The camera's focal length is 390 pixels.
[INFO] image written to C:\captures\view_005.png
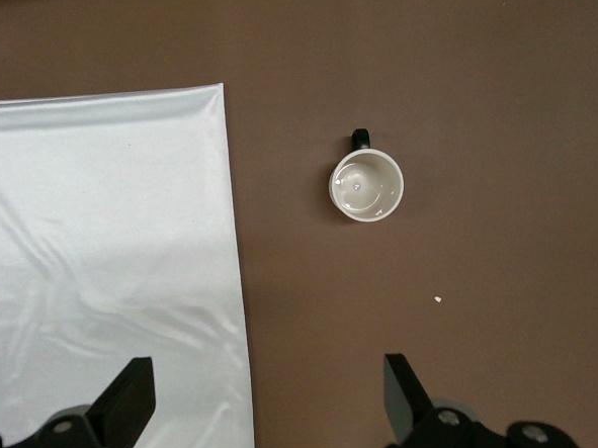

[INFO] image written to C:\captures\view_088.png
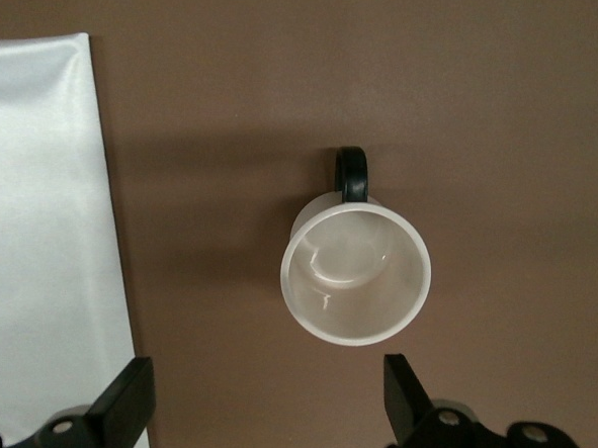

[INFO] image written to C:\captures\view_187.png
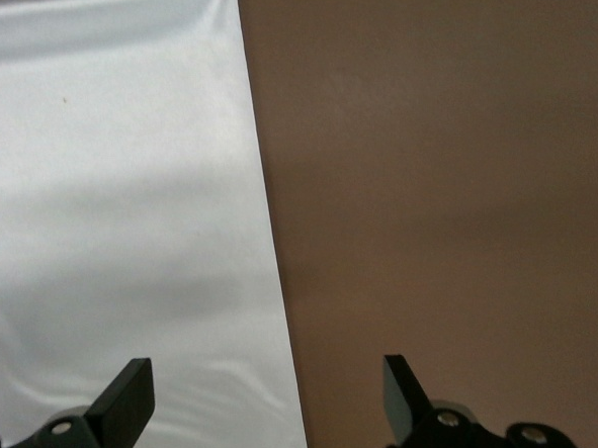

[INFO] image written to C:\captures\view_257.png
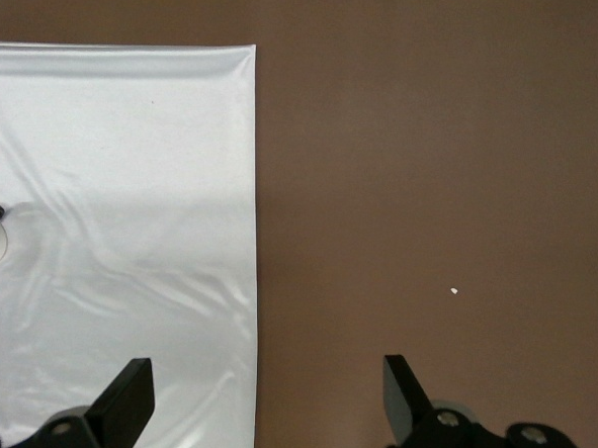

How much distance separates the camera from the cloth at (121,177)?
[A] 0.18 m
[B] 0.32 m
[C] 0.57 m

C

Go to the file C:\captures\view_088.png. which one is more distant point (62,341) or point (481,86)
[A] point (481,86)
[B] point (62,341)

B

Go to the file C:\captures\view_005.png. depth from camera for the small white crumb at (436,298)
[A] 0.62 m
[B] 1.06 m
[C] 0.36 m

A

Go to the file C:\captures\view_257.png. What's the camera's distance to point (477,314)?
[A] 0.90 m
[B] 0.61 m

B

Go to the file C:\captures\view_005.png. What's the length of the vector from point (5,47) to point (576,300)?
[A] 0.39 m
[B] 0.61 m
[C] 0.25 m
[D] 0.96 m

D

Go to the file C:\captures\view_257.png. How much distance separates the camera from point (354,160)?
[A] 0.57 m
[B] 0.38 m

A

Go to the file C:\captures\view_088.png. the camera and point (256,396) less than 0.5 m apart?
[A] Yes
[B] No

A

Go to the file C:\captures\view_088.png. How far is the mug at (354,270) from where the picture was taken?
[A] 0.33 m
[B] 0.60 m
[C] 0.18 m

A

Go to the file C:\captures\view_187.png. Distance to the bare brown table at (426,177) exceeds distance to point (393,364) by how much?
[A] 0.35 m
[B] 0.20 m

B

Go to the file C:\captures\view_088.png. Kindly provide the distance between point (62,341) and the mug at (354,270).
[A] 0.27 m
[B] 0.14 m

A

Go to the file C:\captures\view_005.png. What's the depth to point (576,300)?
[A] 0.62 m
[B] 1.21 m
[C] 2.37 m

A

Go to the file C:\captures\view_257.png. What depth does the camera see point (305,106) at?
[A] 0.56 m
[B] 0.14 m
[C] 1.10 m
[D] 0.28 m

A

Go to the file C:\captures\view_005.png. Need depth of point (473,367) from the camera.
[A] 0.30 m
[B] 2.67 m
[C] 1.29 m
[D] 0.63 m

D

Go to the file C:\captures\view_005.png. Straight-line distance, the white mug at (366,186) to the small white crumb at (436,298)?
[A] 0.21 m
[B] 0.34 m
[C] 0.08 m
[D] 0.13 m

A

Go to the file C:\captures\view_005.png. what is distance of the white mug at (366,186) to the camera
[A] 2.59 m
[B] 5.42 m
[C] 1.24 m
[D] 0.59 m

D

